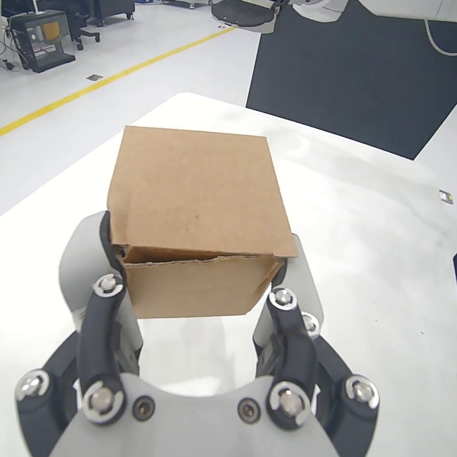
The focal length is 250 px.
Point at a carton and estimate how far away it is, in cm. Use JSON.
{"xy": [197, 203], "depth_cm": 11.1}
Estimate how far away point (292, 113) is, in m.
1.056
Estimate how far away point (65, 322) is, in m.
0.259
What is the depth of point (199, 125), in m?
0.521
